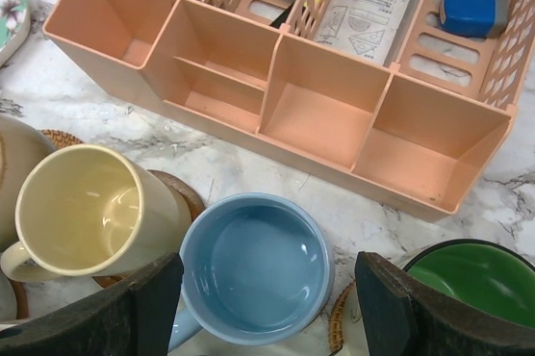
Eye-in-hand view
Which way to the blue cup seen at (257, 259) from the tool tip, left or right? left
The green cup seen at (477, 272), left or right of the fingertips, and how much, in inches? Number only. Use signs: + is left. -5.1
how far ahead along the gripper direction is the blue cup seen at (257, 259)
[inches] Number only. 3.4
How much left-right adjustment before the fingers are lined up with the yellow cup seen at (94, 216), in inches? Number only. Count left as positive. +5.6
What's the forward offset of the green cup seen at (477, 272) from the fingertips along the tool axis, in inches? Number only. 1.6
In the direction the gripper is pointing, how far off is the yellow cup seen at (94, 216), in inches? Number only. 4.3
